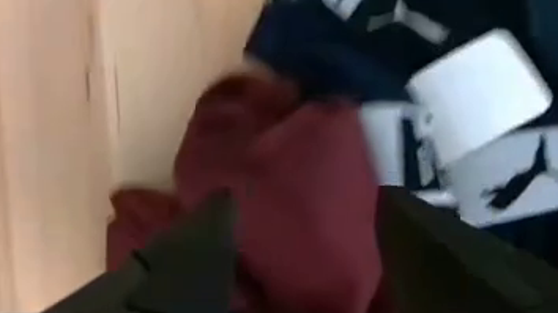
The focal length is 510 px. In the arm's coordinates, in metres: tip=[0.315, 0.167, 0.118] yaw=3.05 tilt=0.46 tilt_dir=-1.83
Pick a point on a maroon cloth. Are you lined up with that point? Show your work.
Maroon cloth: at (271, 208)
Spot straight below the gripper: (299, 205)
Error right in the picture ~ -0.007 m
Error up in the picture ~ -0.001 m
Picture right, in the arm's axes = (cos(yaw), sin(yaw)) = (cos(3.05), sin(3.05)) = (-0.996, 0.091)
Picture up, in the arm's axes = (-sin(yaw), cos(yaw)) = (-0.091, -0.996)
Move = error right * picture right + error up * picture up = -0.007 * (-0.996, 0.091) + (-0.001) * (-0.091, -0.996) = (0.007, 0.000) m
New position = tip + move = (0.315, 0.167) + (0.007, 0.000) = (0.322, 0.167) m
Length of the move = sqrt(0.007**2 + 0.000**2) = 0.007 m
Lined up (within 0.02 m)? 0.007 < 0.02, so yes
